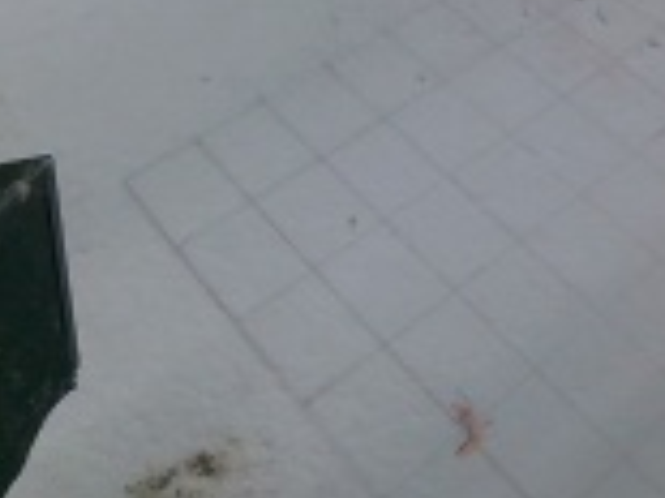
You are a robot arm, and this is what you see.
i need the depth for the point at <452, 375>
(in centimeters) about 18.7 centimeters
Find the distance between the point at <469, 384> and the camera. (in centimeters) about 18.5 centimeters
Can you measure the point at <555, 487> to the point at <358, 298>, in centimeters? about 5.5 centimeters
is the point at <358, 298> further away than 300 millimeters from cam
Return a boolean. false
